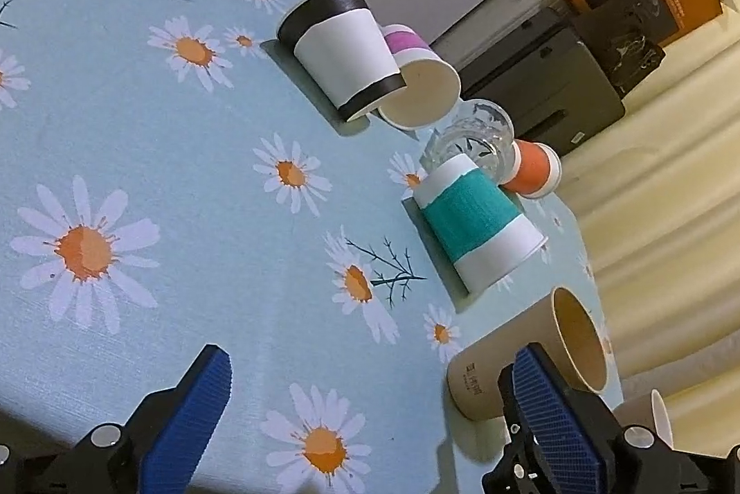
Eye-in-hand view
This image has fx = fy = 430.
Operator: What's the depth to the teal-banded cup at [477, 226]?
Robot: Seen from the camera, the teal-banded cup at [477, 226] lies at a depth of 296 millimetres.
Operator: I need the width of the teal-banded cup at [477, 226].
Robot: The width across the teal-banded cup at [477, 226] works out to 62 millimetres.
